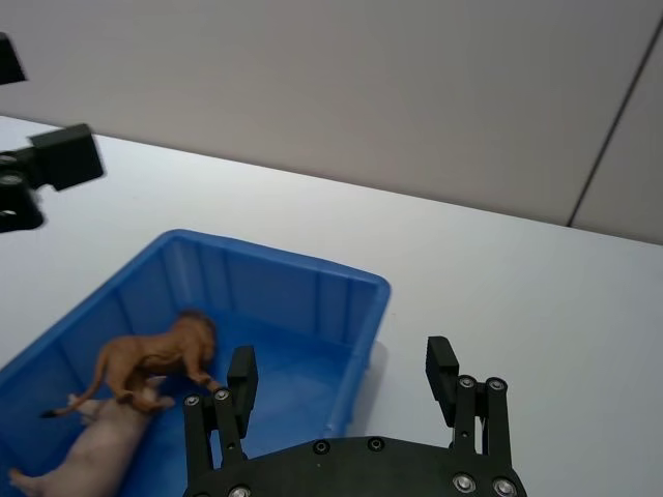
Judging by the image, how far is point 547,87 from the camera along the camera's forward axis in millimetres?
417

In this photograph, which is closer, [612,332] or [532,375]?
[532,375]

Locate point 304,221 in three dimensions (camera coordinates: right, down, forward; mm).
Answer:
(-29, -32, 466)

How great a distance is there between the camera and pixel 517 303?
0.368 metres

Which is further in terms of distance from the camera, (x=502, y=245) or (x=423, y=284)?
(x=502, y=245)

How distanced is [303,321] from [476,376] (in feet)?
0.450

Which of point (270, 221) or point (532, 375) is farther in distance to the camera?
point (270, 221)

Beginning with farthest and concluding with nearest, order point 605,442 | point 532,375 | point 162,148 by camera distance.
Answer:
1. point 162,148
2. point 532,375
3. point 605,442

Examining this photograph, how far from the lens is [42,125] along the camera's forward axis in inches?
24.98

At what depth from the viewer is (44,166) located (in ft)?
0.449

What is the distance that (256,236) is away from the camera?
438mm

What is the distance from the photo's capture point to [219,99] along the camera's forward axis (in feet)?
1.788

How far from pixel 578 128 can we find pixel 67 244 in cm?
54.4

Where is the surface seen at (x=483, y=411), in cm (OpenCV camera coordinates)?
(5.6, 6.0, 14.9)

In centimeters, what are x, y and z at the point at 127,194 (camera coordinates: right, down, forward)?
(-24.5, -6.6, 49.1)

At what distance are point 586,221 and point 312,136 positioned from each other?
35.1 centimetres

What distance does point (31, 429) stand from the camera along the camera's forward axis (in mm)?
225

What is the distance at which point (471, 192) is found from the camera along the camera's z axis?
0.508m

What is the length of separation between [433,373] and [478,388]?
20mm

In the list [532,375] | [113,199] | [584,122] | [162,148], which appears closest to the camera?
[532,375]

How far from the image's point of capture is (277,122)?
0.539 m

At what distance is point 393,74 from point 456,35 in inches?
2.97

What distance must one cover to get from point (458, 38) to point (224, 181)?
1.052 feet
